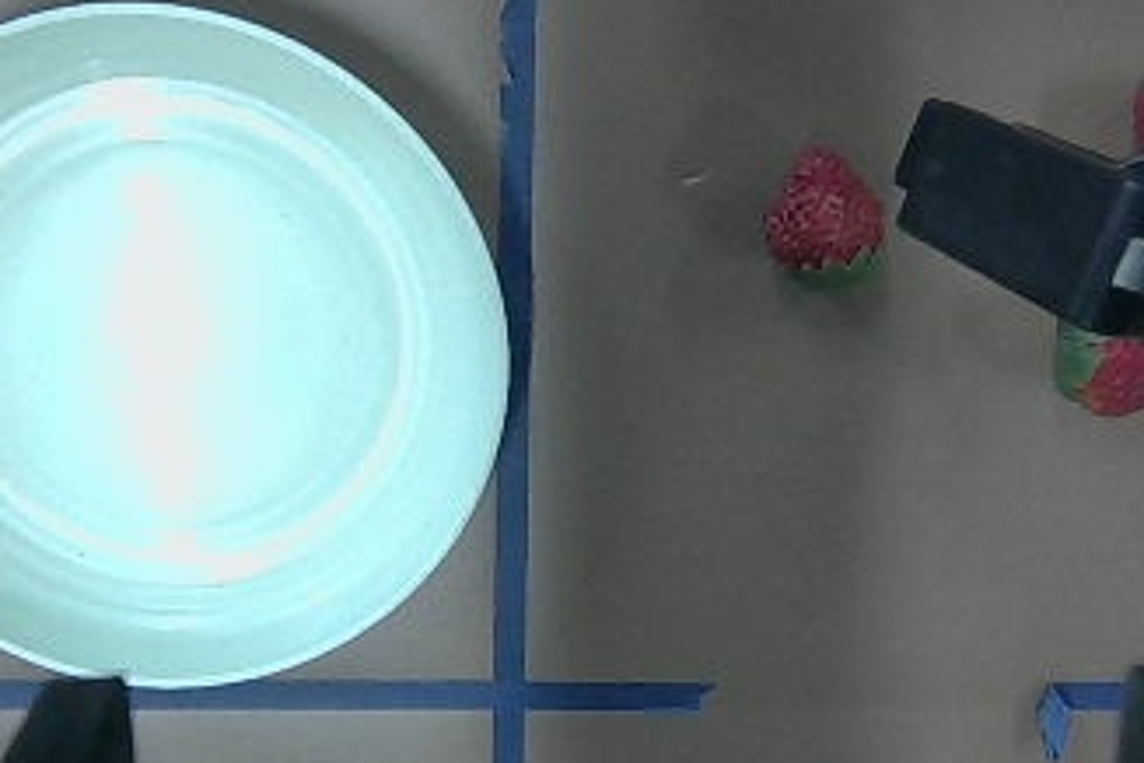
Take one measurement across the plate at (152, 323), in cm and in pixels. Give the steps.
Actual span ≈ 19.7 cm
Edge pixels: (150, 5), (150, 684)
Apparent span = 684 − 5 = 679 px
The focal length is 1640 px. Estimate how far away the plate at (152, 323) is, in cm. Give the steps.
Distance from the camera = focal length × actual span ÷ apparent span = 1640 × 19.7 ÷ 679 = 47.6 cm
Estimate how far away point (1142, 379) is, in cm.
45.2
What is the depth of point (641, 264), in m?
0.470
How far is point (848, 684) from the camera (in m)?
0.508
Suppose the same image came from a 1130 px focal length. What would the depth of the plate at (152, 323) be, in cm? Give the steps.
Distance from the camera = focal length × actual span ÷ apparent span = 1130 × 19.7 ÷ 679 = 32.8 cm
